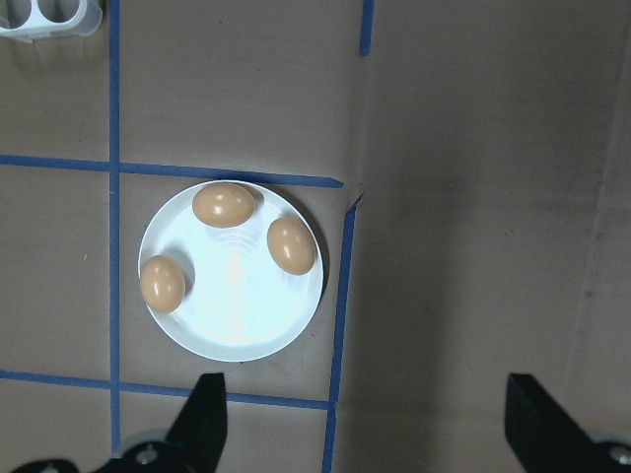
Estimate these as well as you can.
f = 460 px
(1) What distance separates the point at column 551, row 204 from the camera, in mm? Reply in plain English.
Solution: The camera is 435 millimeters from the point at column 551, row 204.
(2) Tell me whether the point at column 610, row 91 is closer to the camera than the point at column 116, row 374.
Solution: Yes
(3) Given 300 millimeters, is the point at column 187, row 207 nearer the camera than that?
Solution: No
